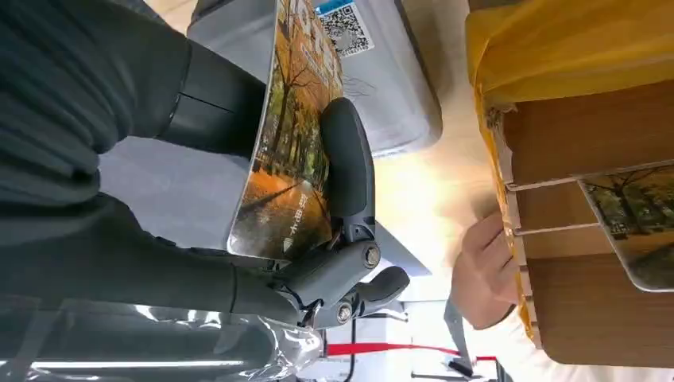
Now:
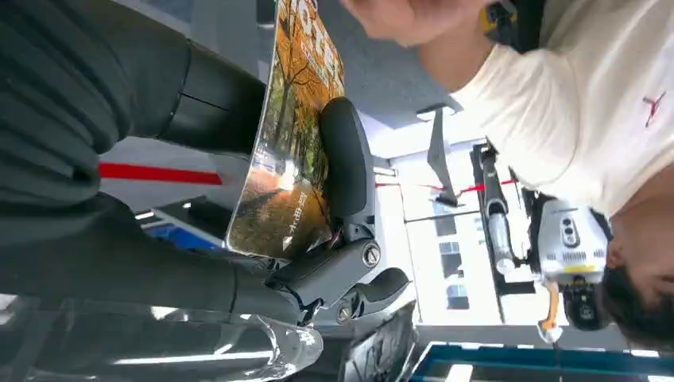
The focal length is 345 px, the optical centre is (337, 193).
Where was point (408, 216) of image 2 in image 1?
[416, 370]
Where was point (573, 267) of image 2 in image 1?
out of view
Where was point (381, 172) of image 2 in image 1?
[394, 315]
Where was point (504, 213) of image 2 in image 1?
out of view
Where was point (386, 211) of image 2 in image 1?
[393, 359]
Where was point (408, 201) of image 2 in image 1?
[418, 353]
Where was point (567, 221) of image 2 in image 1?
out of view
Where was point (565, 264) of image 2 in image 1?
out of view
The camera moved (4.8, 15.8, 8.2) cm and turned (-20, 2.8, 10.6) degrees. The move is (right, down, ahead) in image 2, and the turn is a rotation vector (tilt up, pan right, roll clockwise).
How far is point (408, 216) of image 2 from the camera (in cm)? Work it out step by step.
Same point in image 1: (416, 370)
Lens distortion: small
Corrected for the turn = (416, 370) rotated by (20, -2.8, -10.6) degrees = (409, 222)
Parallax in y = 222 - 216 = 6 px, too small to triangulate
Depth ~ 694.2 cm
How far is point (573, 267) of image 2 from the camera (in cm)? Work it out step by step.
Same point in image 1: out of view, so can't triangulate
Depth ~ 162.5 cm
